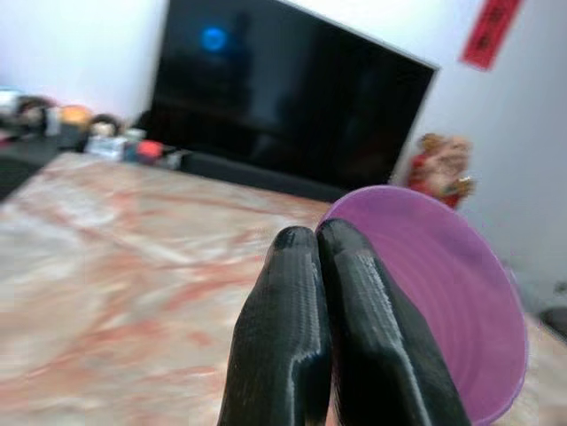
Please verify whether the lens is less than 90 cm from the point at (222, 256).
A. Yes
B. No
A
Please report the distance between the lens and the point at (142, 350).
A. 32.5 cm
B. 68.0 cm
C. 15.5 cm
A
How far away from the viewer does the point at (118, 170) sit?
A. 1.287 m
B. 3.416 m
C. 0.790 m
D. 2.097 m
C
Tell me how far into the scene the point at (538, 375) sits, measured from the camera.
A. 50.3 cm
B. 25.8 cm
A
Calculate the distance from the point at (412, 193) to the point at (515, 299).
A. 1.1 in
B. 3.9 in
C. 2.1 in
C
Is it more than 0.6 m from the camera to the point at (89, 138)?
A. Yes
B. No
A
